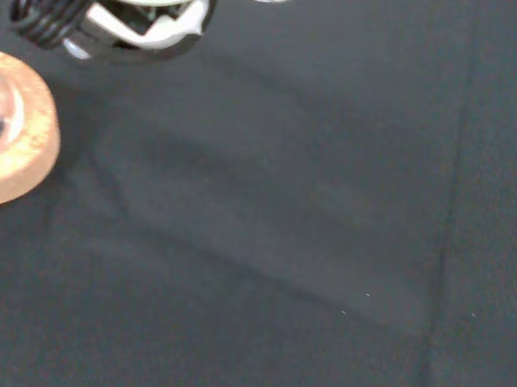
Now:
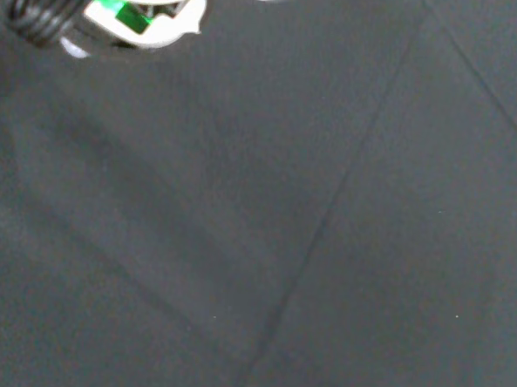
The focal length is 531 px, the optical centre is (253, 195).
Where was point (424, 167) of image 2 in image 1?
out of view
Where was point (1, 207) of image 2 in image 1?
[123, 242]
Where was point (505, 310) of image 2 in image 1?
out of view
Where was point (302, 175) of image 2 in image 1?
[415, 119]
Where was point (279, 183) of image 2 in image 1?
[391, 136]
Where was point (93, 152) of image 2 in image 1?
[191, 166]
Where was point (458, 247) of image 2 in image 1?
out of view
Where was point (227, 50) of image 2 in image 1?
[289, 26]
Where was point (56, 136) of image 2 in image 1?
[152, 162]
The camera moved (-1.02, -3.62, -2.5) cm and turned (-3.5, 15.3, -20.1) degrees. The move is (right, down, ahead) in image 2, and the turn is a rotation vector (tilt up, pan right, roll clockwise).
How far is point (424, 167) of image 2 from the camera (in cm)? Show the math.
Match in image 1: out of view, so can't triangulate
Depth by eye ≈ 50.8 cm
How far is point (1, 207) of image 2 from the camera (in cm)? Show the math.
Match in image 1: (123, 242)
Lens distortion: small
With the camera's turn undone = (123, 242) rotated by (3.5, -15.3, 20.1) degrees = (-42, 134)
Shift in y = 134 − 207 = -73 px
Pixels from centre = 134 − 195 = -61 px
Depth = (focal length × move down − pixels from centre × move ahead) / shift = (531 × (-3.62) − (-61) × (-2.5)) / (-73) = (-1922.22 − 152.5) / (-73) = -2074.72 / (-73) = 28.4 cm
